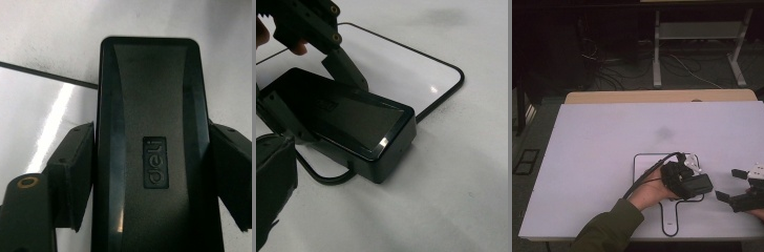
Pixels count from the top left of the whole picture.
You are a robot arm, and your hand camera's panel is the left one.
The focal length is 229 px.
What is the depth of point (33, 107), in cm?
13.2
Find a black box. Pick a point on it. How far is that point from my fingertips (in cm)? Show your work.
Where the fingertips would meet: pixel (150, 141), depth ≈ 11.4 cm
Black box: pixel (150, 152), depth ≈ 8.4 cm
Ahead = object depth - fingertip depth = 8.4 - 11.4 = -3.0 cm
Right of the fingertips ≈ -0.2 cm
Down from the fingertips ≈ 0.2 cm
Straight-line distance = sqrt(ahead^2 + right^2 + down^2) = sqrt((-3.0)^2 + (-0.2)^2 + 0.2^2) = 3.0 cm
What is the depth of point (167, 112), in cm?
9.0
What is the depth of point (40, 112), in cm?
13.1
